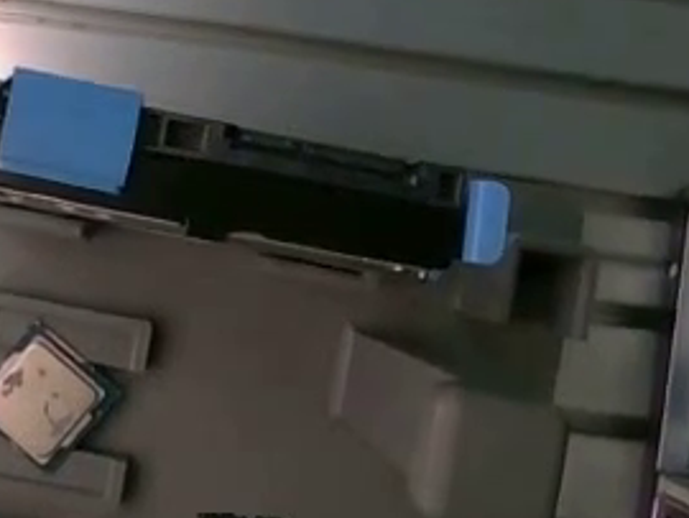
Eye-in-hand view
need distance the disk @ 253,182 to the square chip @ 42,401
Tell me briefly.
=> The distance separating the disk @ 253,182 and the square chip @ 42,401 is roughly 0.163 m.
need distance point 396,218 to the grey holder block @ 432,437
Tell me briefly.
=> The distance separating point 396,218 and the grey holder block @ 432,437 is roughly 0.051 m.
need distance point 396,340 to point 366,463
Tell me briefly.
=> The distance separating point 396,340 and point 366,463 is roughly 0.044 m.
